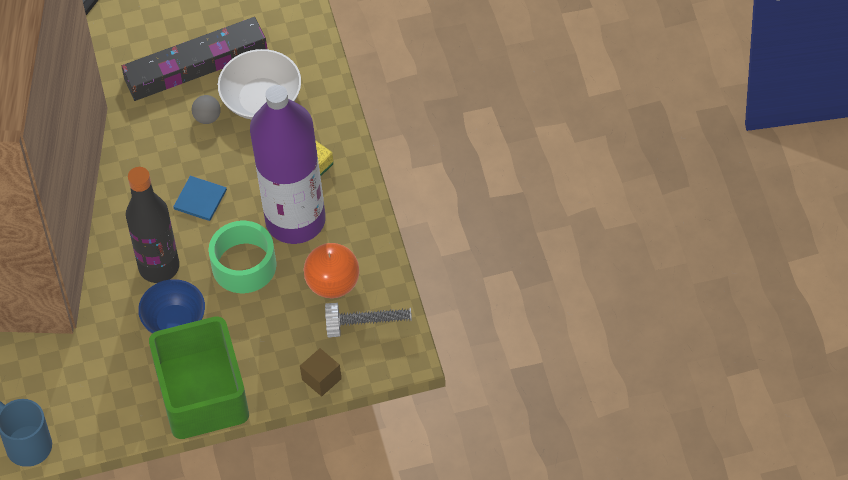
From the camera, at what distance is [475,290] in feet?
16.870

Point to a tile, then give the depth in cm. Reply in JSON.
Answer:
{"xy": [200, 198], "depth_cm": 447.1}

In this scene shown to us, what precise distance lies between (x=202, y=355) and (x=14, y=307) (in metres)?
0.272

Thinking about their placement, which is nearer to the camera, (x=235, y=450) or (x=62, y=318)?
(x=62, y=318)

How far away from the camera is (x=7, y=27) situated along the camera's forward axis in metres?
4.063

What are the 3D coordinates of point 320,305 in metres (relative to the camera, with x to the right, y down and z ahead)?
(-0.147, 0.093, 4.371)

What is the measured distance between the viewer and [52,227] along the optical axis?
417.7 centimetres

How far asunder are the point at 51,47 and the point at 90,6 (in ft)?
1.765

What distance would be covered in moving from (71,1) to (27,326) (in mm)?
467

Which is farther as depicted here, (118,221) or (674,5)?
(674,5)

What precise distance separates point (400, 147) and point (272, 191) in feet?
3.285

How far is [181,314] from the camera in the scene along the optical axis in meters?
4.369

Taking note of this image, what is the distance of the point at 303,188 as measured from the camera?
170.09 inches

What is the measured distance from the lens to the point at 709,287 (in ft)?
16.808

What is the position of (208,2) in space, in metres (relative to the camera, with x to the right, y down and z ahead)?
(-0.328, -0.361, 4.673)

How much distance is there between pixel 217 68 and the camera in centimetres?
459.8

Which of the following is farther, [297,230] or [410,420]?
[410,420]

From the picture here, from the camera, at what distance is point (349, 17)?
546.3cm
